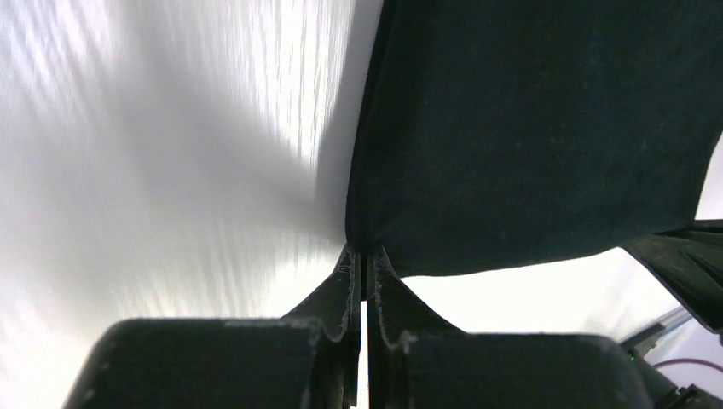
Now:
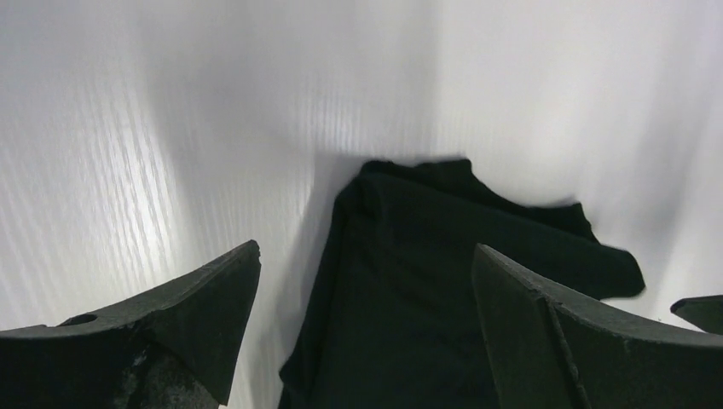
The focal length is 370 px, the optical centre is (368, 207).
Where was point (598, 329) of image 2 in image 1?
on the gripper
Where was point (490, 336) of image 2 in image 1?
on the gripper
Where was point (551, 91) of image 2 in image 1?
out of view
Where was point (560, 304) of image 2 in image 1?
on the gripper
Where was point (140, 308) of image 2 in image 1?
on the gripper
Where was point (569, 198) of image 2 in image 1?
out of view
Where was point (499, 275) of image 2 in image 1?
on the gripper
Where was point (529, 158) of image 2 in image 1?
out of view
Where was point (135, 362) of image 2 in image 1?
on the gripper
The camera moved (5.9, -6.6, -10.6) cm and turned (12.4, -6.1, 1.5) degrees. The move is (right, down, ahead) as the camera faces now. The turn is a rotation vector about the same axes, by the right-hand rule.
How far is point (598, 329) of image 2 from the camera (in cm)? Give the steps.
Match in image 1: it moves with the camera, so can't triangulate
Depth by eye ≈ 6.9 cm
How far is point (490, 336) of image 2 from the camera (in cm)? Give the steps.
Match in image 1: it moves with the camera, so can't triangulate
Depth by eye ≈ 12.6 cm
